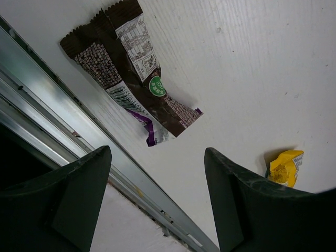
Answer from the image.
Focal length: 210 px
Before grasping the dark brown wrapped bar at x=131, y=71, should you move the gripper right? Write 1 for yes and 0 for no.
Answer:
0
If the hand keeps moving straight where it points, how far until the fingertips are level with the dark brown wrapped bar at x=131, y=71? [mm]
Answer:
46 mm.
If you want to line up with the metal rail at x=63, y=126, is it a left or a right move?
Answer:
Left.
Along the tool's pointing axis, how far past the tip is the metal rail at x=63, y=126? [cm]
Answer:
3.9 cm.
